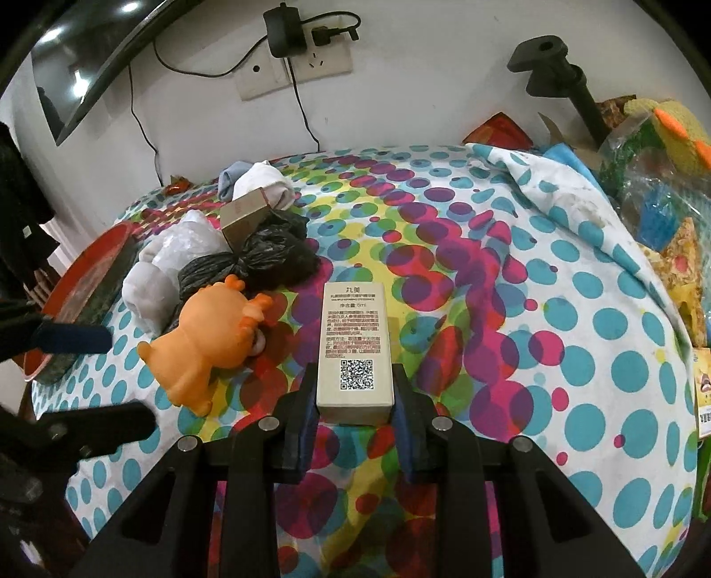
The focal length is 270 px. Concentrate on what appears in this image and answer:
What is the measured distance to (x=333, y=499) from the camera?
0.10 m

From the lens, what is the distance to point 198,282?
16.4 centimetres

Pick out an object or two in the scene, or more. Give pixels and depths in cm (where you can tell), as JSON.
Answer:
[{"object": "small beige box", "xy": [356, 347], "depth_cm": 10.9}, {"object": "desk", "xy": [556, 338], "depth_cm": 12.0}, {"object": "yellow plush", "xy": [667, 129]}]

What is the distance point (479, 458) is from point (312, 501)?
79mm

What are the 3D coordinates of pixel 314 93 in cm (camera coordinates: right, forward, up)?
(-5.4, 28.7, 28.1)

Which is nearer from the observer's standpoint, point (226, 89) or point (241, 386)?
point (241, 386)

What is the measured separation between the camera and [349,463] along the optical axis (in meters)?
0.11

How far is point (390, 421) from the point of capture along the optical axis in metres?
0.11

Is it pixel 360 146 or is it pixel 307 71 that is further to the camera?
pixel 360 146

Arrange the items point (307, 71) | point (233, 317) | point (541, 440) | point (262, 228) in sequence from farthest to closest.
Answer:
point (307, 71)
point (262, 228)
point (233, 317)
point (541, 440)

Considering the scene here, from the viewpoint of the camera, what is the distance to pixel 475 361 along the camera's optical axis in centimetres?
12.6

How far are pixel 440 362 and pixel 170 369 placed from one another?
0.428 feet

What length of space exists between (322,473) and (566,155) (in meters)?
0.35

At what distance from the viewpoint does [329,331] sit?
114mm

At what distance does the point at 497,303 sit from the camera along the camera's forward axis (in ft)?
0.47

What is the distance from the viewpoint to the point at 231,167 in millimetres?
284

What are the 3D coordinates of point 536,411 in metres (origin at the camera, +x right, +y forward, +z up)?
(0.084, 0.100, -0.051)
